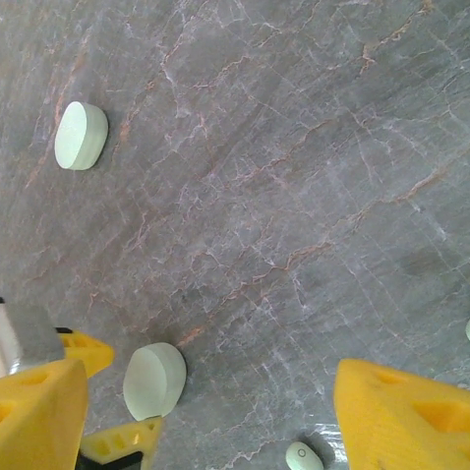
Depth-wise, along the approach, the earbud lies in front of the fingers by 6.6 cm.
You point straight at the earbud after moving 5.2 cm to the right and 12.9 cm down.
